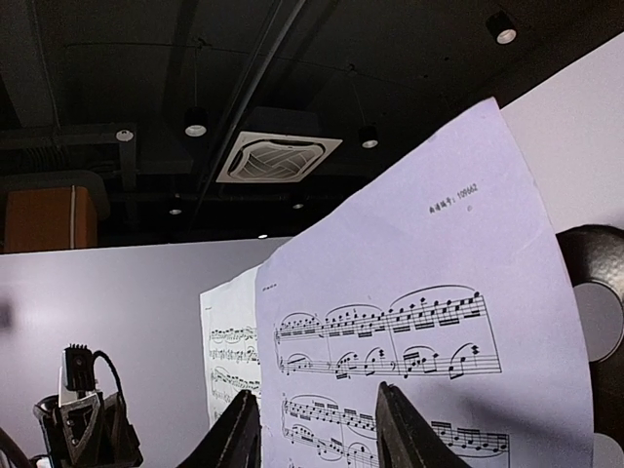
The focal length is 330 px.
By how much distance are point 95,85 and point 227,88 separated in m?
1.214

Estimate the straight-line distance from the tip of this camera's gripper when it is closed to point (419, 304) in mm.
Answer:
48

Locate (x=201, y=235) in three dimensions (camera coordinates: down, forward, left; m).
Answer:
(0.043, 4.156, 1.456)

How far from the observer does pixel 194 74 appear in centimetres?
252.3

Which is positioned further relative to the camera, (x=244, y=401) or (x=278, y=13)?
(x=278, y=13)

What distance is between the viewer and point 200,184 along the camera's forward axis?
11.171 ft

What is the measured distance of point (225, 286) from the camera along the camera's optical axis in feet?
1.048

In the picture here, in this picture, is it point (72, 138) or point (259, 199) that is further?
point (259, 199)

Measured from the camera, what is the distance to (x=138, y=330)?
75.9 cm

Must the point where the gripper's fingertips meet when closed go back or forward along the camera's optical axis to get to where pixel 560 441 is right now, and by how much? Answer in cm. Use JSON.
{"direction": "back", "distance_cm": 3.1}

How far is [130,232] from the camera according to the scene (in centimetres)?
369.7

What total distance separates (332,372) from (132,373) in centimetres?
79.4

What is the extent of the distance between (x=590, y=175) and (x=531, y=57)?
3.300 meters

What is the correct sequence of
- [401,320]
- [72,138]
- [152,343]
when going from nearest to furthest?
[401,320], [152,343], [72,138]

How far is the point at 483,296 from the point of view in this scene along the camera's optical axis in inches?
3.57

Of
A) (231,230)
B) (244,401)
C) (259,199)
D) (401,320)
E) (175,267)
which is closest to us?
(244,401)

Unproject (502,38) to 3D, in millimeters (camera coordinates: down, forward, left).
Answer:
(-1263, 1673, -1234)

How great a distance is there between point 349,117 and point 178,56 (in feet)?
6.178

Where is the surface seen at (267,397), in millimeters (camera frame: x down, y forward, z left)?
(115, 210, 32)

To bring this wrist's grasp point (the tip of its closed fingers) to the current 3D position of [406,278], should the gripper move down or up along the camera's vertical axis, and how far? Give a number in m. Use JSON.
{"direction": "up", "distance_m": 0.035}

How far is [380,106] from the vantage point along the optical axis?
3.368m

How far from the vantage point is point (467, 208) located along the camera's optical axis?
98mm

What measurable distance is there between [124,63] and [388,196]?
2.897m

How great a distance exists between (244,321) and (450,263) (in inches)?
8.16

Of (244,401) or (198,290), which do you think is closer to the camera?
(244,401)

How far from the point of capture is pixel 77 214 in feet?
7.732

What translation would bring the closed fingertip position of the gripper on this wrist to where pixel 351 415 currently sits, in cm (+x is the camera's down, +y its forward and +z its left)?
(3.3, 4.5, -1.6)
